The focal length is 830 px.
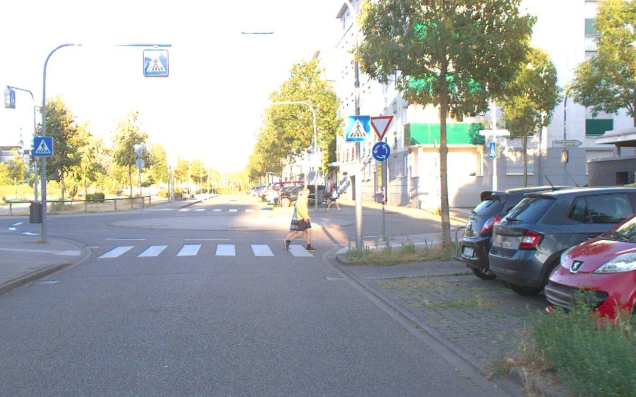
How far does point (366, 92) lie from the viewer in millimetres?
67070

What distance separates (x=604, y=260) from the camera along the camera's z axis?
8.36m

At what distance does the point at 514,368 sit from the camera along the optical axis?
278 inches

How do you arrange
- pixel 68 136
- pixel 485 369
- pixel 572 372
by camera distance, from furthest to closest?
pixel 68 136
pixel 485 369
pixel 572 372

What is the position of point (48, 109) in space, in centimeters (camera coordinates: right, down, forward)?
(-1565, -491, 4719)

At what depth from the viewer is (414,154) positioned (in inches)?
1981

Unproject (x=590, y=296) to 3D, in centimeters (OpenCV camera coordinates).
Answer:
(268, 92, 842)

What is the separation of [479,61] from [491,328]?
10763 millimetres

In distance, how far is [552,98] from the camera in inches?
1693

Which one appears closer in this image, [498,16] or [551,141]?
[498,16]

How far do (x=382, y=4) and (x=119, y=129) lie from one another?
39.5 m

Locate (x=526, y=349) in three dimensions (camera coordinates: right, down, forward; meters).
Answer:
(1.77, 1.22, 7.21)

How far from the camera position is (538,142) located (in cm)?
4976

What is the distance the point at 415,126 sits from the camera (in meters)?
48.1

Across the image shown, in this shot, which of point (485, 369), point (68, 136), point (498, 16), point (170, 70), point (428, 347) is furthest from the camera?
point (68, 136)

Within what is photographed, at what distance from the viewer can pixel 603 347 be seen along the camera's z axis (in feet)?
18.9

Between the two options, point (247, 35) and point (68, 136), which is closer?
point (247, 35)

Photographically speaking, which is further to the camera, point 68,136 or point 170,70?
point 68,136

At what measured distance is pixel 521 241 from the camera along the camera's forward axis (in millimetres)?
11045

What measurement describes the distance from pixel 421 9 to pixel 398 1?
598 mm

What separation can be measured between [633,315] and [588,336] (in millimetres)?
1334

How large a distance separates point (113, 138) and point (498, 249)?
4786 cm

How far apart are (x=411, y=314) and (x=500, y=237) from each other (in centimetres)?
180
